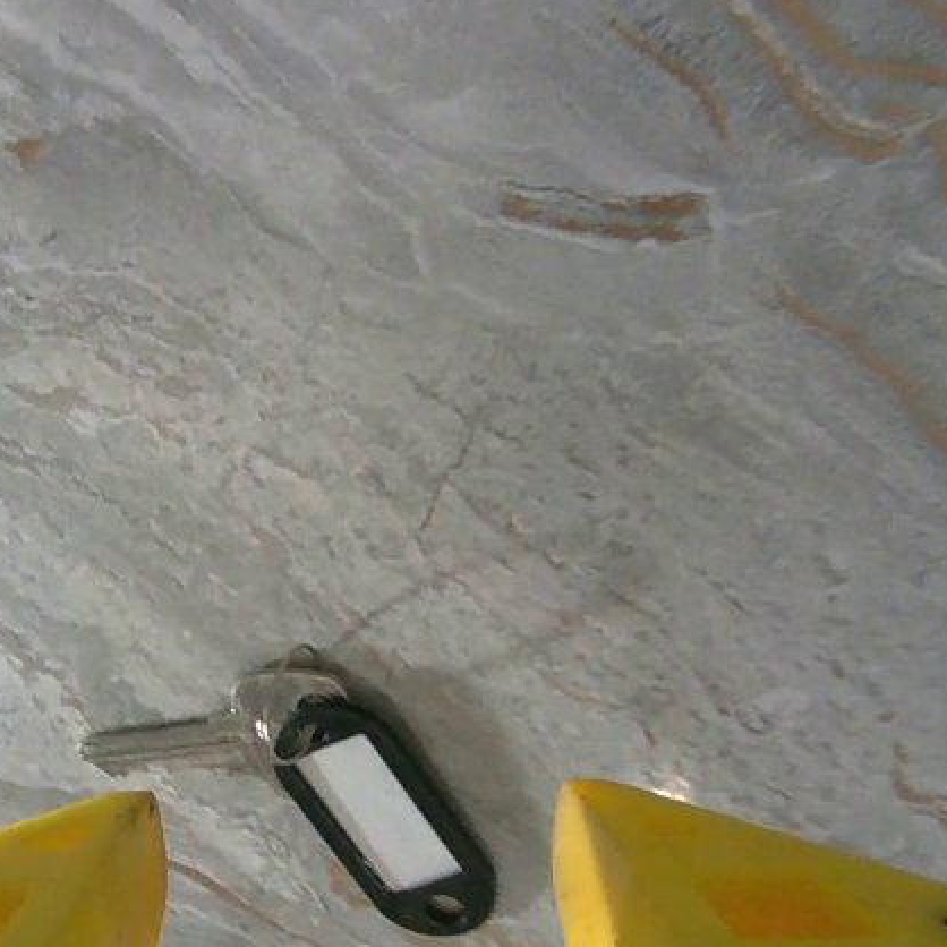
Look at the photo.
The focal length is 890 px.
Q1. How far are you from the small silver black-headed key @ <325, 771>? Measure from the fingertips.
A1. around 51 millimeters

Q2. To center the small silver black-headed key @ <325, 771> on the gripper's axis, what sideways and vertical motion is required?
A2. 5 millimeters left / 30 millimeters down

